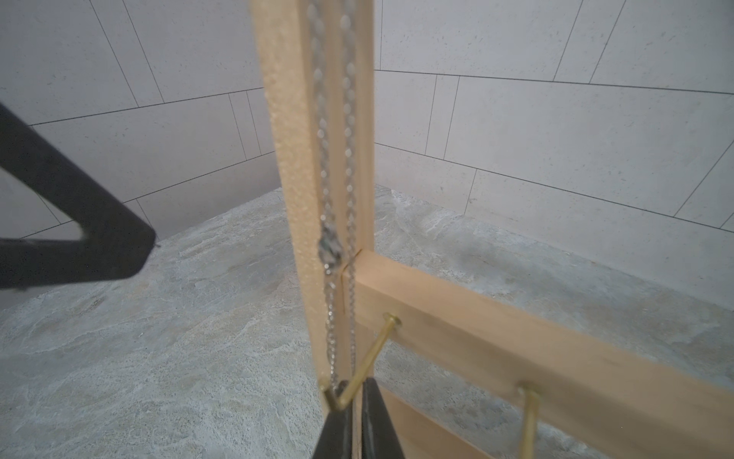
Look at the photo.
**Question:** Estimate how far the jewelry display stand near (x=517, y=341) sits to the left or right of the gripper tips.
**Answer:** 1.6 in right.

